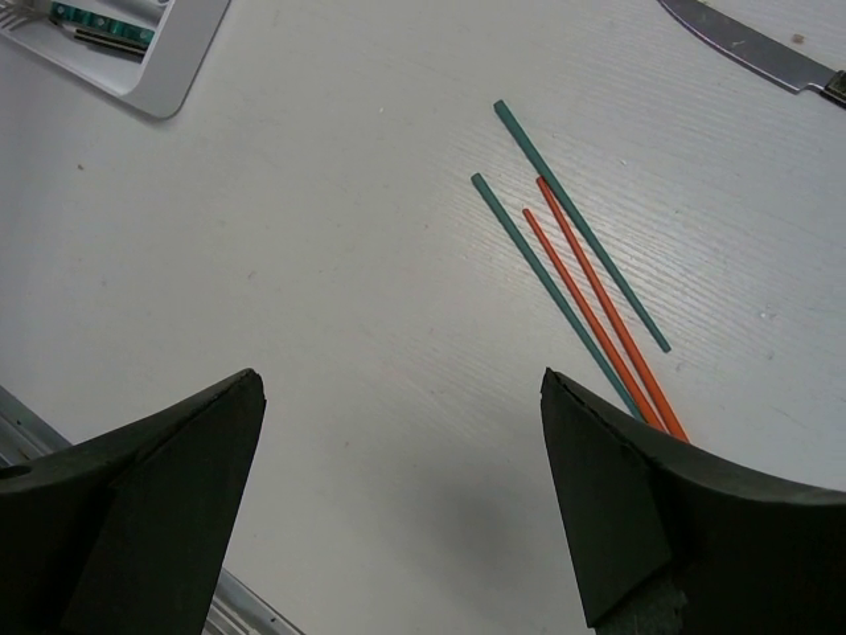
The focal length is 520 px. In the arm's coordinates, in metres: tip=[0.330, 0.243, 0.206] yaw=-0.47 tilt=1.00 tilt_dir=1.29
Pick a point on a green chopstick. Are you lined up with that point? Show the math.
Green chopstick: at (500, 109)
Where the gripper would land if it went straight down: (500, 376)
Error right in the picture ≈ 0.003 m
Error up in the picture ≈ 0.172 m
Picture right, in the arm's axes = (cos(yaw), sin(yaw)) = (cos(-0.47), sin(-0.47)) = (0.892, -0.453)
Picture up, in the arm's axes = (-sin(yaw), cos(yaw)) = (0.453, 0.892)
Move = error right * picture right + error up * picture up = 0.003 * (0.892, -0.453) + 0.172 * (0.453, 0.892) = (0.081, 0.152) m
Target = tip + move = (0.330, 0.243) + (0.081, 0.152) = (0.411, 0.395) m
Length of the move = sqrt(0.081^2 + 0.152^2) = 0.172 m
Lined up (within 0.02 m)? 0.172 >= 0.02, so no
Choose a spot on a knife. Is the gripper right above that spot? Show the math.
Knife: at (768, 58)
Where the gripper would land if it went straight down: (500, 376)
Error right in the picture ≈ 0.157 m
Error up in the picture ≈ 0.182 m
Picture right, in the arm's axes = (cos(yaw), sin(yaw)) = (cos(-0.47), sin(-0.47)) = (0.892, -0.453)
Picture up, in the arm's axes = (-sin(yaw), cos(yaw)) = (0.453, 0.892)
Move = error right * picture right + error up * picture up = 0.157 * (0.892, -0.453) + 0.182 * (0.453, 0.892) = (0.222, 0.091) m
Target = tip + move = (0.330, 0.243) + (0.222, 0.091) = (0.552, 0.334) m
Length of the move = sqrt(0.222^2 + 0.091^2) = 0.240 m
Lined up (within 0.02 m)? 0.240 >= 0.02, so no
